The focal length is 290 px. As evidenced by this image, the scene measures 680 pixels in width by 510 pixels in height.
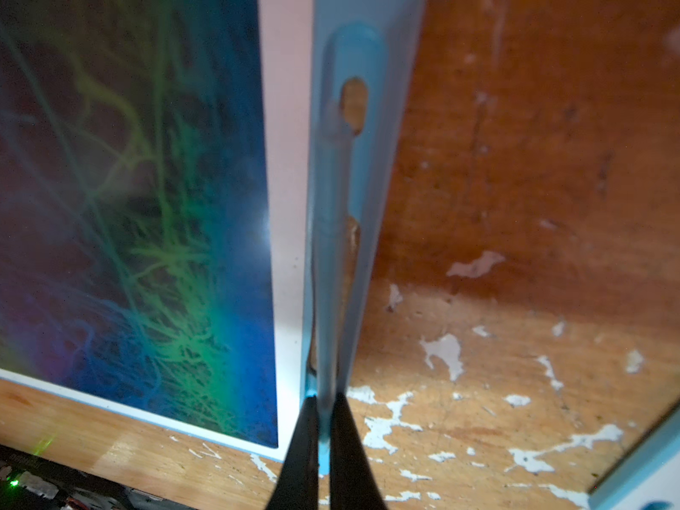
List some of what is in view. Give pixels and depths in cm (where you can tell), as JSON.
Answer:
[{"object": "blue holder strip", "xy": [372, 177]}, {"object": "light blue stylus", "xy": [327, 264], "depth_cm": 7.2}, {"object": "writing tablet", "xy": [286, 221], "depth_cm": 6.6}]

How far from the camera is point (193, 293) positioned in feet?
0.280

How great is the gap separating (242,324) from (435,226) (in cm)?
6.4

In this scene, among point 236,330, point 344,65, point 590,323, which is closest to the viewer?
point 344,65

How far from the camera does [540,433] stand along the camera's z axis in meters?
0.096

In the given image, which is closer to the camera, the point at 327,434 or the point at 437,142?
the point at 437,142

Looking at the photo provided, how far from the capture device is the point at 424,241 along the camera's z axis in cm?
6.6

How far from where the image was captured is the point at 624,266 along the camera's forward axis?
2.42 inches

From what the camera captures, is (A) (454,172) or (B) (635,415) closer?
(A) (454,172)

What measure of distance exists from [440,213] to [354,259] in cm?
2.2

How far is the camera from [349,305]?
7.9 centimetres

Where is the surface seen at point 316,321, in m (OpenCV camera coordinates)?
(-0.007, 0.018, 0.083)

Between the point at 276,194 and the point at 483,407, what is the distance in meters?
0.089

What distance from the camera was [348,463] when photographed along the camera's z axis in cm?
6.7

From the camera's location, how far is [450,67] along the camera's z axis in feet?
0.158

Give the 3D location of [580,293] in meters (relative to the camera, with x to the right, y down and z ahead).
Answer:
(0.054, 0.008, 0.066)

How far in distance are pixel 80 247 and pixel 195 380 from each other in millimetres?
62

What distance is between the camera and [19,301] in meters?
0.104
